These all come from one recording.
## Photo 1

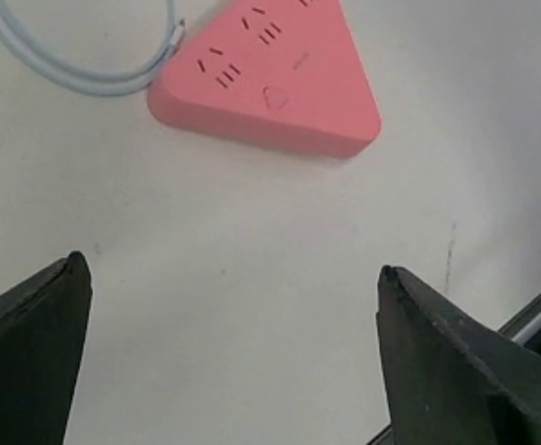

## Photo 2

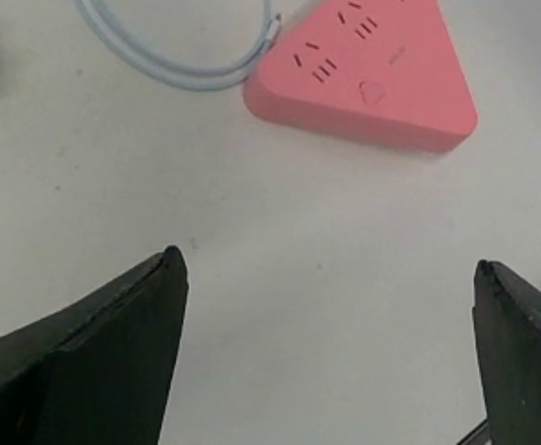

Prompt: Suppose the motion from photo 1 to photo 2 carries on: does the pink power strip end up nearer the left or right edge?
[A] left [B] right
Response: B

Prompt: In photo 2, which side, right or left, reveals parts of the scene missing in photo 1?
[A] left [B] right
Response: A

